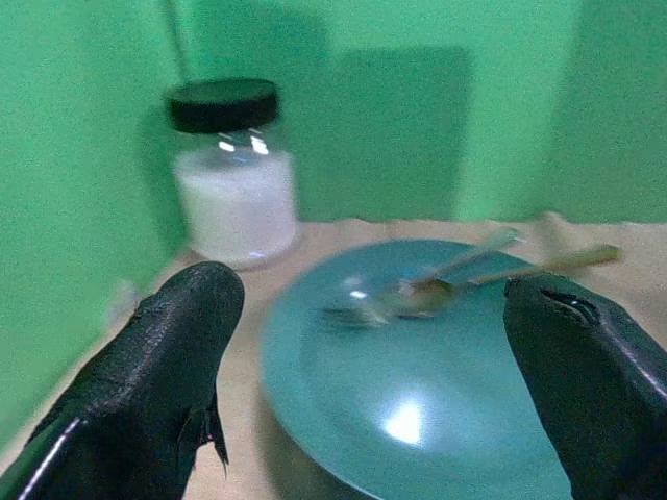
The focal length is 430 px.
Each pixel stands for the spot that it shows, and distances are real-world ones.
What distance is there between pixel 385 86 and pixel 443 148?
0.273ft

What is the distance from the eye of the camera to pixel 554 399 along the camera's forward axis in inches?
3.13

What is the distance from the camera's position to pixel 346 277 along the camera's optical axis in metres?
0.344

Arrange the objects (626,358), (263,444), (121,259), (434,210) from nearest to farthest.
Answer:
(626,358) → (263,444) → (121,259) → (434,210)

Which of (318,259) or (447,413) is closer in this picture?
(447,413)

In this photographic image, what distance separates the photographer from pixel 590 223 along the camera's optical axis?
439 mm

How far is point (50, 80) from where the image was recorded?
0.902 ft

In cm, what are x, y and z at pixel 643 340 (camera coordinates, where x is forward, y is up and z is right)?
(6.7, -1.4, 4.9)

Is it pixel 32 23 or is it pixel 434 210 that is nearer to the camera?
pixel 32 23

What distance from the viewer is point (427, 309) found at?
32.3 cm

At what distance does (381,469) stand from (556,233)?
12.14 inches

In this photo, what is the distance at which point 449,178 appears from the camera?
43.6cm

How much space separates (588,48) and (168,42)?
37.2 cm

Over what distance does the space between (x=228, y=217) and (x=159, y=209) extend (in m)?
0.070

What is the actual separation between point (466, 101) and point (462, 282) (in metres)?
0.176

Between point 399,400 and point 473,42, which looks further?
point 473,42

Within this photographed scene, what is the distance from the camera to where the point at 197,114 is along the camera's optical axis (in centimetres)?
32.2

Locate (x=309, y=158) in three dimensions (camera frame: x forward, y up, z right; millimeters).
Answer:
(439, 94, -28)

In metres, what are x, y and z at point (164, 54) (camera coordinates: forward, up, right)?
(0.383, 0.178, -0.157)

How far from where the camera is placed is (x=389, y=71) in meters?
0.388

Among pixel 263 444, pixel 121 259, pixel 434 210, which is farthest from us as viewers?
pixel 434 210

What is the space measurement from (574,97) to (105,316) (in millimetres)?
443

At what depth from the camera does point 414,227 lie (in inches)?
17.69
